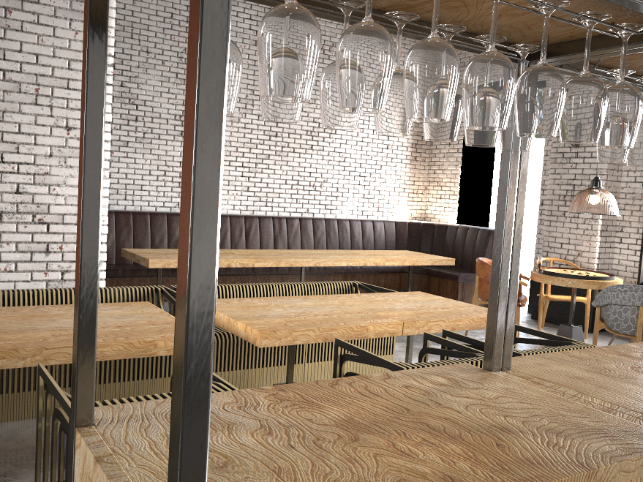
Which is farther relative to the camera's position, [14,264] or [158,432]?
[14,264]

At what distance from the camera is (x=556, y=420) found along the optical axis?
4.99ft

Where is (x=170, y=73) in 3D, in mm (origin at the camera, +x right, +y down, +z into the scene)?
(-2006, -2219, 8579)

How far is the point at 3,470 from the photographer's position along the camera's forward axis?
332 cm

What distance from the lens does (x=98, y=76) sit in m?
1.24

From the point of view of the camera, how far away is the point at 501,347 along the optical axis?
1.93 m

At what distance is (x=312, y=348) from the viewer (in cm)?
513

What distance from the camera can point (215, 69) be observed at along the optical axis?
76cm

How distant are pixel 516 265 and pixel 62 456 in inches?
84.0

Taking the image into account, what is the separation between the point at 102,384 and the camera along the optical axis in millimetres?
4264

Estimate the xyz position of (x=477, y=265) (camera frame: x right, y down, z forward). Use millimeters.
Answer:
(1727, 276, 7209)

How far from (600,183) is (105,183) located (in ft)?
16.4

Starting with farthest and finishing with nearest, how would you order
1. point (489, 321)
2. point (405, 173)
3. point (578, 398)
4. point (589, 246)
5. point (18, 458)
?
point (405, 173) → point (589, 246) → point (18, 458) → point (489, 321) → point (578, 398)

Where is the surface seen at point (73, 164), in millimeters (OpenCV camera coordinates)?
(-1788, -548, 4659)

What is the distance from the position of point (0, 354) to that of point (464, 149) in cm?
873

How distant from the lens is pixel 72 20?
457 centimetres

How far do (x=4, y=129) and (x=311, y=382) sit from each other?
3627 millimetres

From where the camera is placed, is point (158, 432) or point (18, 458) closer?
point (158, 432)

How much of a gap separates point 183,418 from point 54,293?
4.16 meters

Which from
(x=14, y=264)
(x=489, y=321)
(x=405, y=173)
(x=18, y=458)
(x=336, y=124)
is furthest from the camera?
(x=405, y=173)

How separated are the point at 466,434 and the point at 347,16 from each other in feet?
3.06

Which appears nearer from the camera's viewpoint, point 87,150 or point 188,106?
point 188,106

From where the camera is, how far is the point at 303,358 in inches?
200
